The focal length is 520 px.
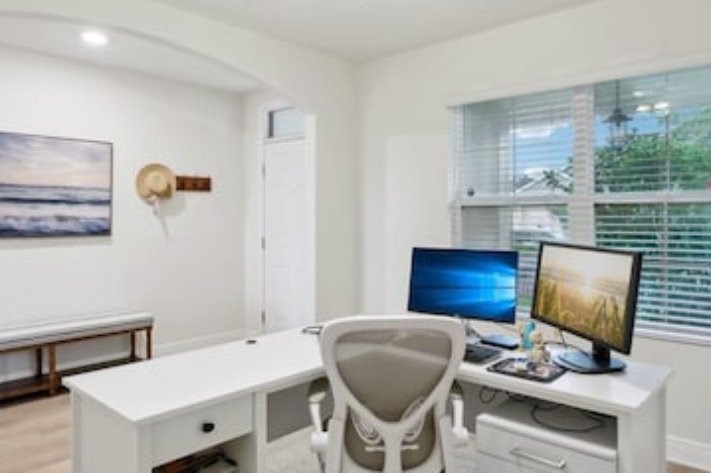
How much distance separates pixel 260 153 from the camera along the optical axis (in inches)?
209

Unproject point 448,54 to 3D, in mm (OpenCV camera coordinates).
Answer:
(695, -1352, 3706)

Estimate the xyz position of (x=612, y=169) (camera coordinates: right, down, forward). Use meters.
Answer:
(1.55, -0.41, 2.99)

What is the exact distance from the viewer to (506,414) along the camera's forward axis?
6.49 ft

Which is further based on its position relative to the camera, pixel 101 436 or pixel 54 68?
pixel 54 68

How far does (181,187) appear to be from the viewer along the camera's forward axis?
16.4ft

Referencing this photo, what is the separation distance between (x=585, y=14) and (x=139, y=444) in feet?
10.4

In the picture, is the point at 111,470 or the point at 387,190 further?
the point at 387,190

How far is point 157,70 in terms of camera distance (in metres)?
4.62

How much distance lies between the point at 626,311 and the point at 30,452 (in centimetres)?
329

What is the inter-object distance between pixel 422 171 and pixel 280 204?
1.80 metres

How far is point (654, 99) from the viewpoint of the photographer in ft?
9.23

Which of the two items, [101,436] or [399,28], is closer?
[101,436]

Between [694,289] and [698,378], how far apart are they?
472 millimetres

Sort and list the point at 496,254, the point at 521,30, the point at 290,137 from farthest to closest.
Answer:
the point at 290,137 → the point at 521,30 → the point at 496,254

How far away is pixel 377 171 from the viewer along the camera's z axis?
420 centimetres

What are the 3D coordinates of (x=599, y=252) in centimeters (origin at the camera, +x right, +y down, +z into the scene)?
(96, 6, 199)

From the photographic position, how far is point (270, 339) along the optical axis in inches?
99.9

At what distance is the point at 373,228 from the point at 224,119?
2155 mm

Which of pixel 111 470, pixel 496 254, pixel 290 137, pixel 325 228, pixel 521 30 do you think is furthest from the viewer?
pixel 290 137

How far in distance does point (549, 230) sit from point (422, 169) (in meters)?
1.07

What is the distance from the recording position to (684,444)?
9.09ft

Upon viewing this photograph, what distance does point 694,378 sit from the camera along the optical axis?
273 cm
